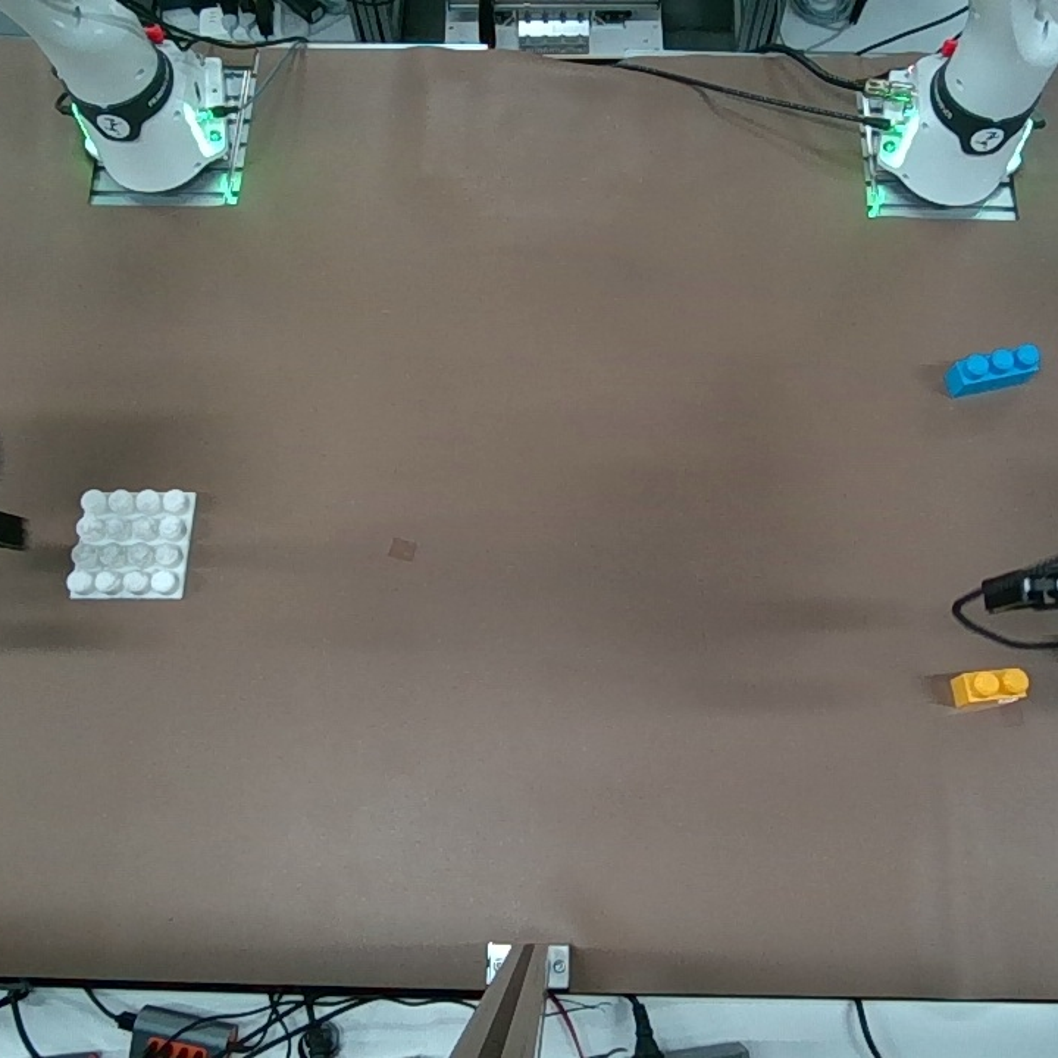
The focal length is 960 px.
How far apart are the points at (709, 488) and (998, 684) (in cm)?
37.5
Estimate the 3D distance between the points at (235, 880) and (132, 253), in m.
0.793
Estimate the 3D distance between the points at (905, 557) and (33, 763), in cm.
99.6
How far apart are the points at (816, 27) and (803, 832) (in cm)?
195.7
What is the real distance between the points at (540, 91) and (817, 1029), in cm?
118.6
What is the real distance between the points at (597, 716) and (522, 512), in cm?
25.2
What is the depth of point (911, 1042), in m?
0.948
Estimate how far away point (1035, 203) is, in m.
1.260
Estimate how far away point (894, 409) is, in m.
1.165
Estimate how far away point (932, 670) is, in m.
1.061
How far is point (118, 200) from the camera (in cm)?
126.9
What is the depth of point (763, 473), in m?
1.141
